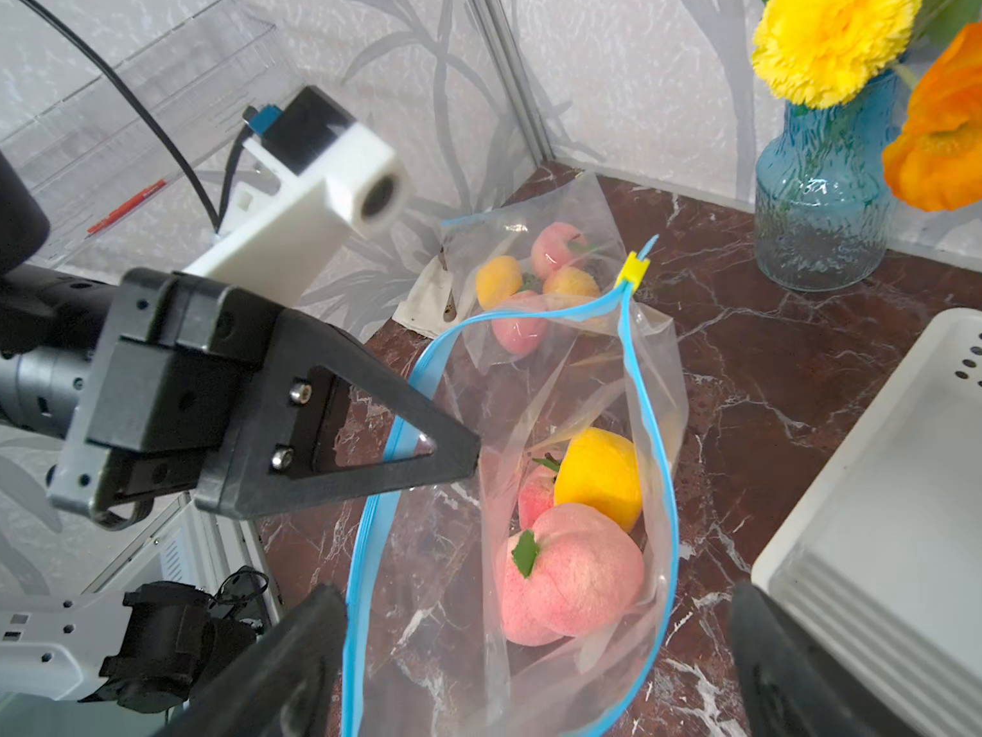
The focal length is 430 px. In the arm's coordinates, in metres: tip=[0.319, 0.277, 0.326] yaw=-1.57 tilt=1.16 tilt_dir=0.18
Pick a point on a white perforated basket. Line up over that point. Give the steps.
White perforated basket: at (964, 556)
Going straight down, the gripper lands at: (687, 686)
Gap right in the picture ~ 0.205 m
Gap up in the picture ~ 0.070 m
Picture right, in the arm's axes = (cos(yaw), sin(yaw)) = (cos(-1.57), sin(-1.57)) = (0.001, -1.000)
Picture up, in the arm's axes = (-sin(yaw), cos(yaw)) = (1.000, 0.001)
Move = gap right * picture right + gap up * picture up = 0.205 * (0.001, -1.000) + 0.070 * (1.000, 0.001) = (0.070, -0.205) m
Goal = tip + move = (0.319, 0.277) + (0.070, -0.205) = (0.389, 0.072) m
Distance to move = sqrt(0.070**2 + (-0.205)**2) = 0.217 m
Lined up before moving (within 0.02 m)? 0.217 >= 0.02, so no
